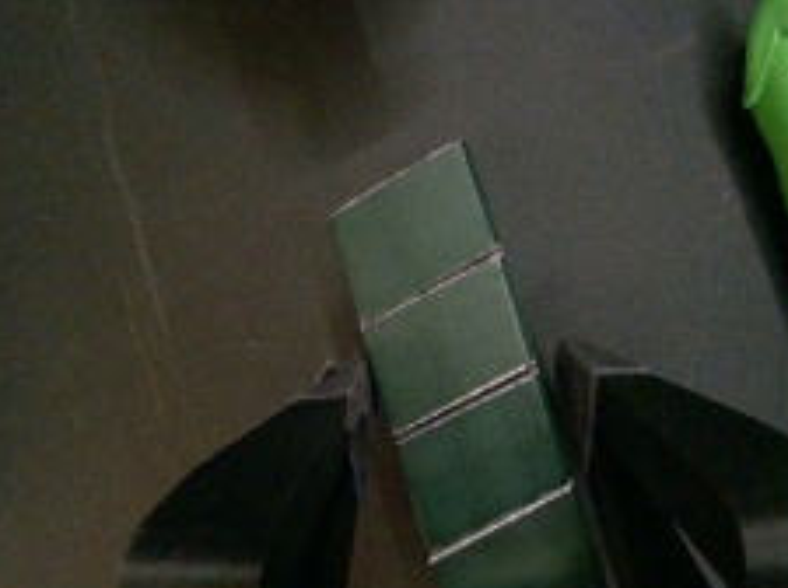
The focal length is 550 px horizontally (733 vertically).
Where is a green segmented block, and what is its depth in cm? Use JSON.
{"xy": [464, 407], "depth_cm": 12.4}
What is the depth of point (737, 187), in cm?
16.0
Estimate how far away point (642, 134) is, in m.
0.163
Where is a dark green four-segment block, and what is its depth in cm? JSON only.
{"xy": [429, 243], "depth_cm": 12.8}
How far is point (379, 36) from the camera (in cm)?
17.2
